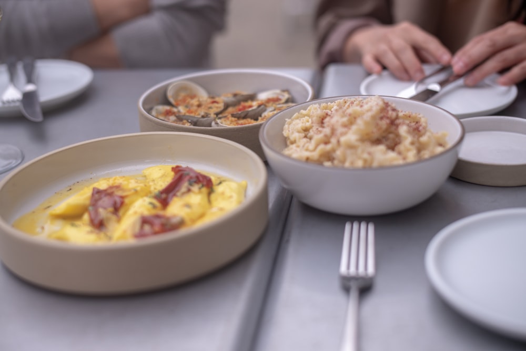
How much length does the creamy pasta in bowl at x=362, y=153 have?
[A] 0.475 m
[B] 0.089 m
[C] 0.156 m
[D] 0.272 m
C

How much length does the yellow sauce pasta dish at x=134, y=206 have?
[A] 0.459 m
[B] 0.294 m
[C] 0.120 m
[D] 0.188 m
D

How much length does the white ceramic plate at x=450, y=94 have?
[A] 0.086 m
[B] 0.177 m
B

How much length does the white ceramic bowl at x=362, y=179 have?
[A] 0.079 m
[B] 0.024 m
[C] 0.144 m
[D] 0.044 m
C

